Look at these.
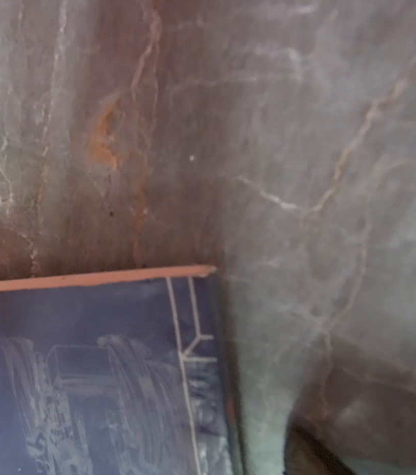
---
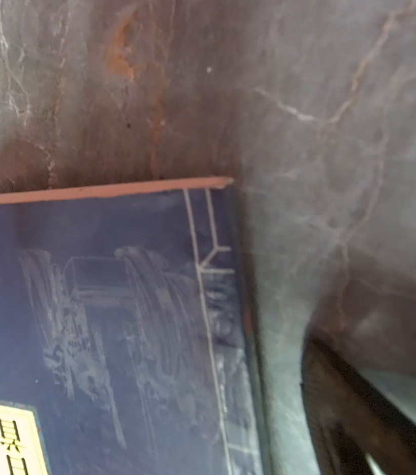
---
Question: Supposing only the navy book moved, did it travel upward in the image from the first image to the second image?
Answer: yes

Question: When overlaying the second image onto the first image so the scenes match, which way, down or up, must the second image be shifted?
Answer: down

